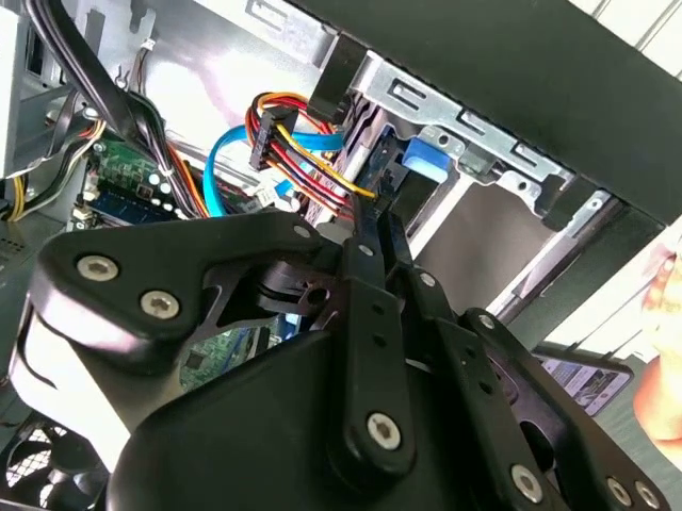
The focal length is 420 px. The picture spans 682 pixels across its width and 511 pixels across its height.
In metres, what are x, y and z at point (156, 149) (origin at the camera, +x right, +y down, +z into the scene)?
(-0.103, -0.058, 0.235)

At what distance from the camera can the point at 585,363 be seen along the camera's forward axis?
0.413m

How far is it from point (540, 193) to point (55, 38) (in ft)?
0.630

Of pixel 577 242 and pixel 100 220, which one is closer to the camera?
pixel 577 242

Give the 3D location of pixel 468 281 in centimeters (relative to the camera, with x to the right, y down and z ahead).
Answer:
(7.3, 1.6, 24.0)

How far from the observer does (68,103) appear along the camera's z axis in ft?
0.705

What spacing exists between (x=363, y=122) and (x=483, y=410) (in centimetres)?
14.7

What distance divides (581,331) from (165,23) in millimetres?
433

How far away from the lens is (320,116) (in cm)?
13.2

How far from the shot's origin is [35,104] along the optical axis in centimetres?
21.4

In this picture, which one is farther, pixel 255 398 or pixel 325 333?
pixel 325 333

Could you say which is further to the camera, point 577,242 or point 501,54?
point 577,242

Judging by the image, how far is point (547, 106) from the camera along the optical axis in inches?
4.95

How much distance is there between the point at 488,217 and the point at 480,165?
0.329 feet

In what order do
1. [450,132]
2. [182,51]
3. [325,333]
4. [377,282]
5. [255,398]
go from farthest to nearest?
1. [182,51]
2. [450,132]
3. [377,282]
4. [325,333]
5. [255,398]

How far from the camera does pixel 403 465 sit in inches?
2.44

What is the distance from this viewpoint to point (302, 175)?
0.521ft

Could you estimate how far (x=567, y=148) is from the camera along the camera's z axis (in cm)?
13.2

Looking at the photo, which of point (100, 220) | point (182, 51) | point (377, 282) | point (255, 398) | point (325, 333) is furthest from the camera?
point (100, 220)

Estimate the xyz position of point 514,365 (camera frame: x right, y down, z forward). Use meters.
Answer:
(0.044, 0.028, 0.106)

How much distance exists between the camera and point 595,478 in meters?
0.080

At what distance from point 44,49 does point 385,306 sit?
0.304 metres

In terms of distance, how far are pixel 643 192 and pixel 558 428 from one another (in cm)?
9.2
